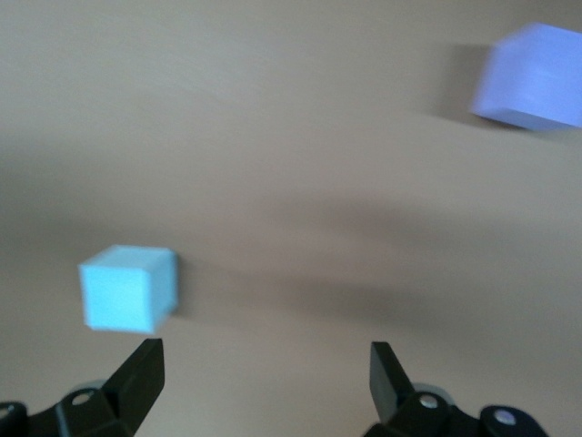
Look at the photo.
Query: Tell me how much farther the gripper must advance to line up with the purple block at (532, 76).
Result: 11.0 centimeters
Query: Report the purple block at (532, 76)'s offset above or below the gripper's aim line in the gripper's frame.
Result: up 15.3 centimeters
Query: If the gripper were to line up with the purple block at (532, 76), would it shift left or right?
Result: right
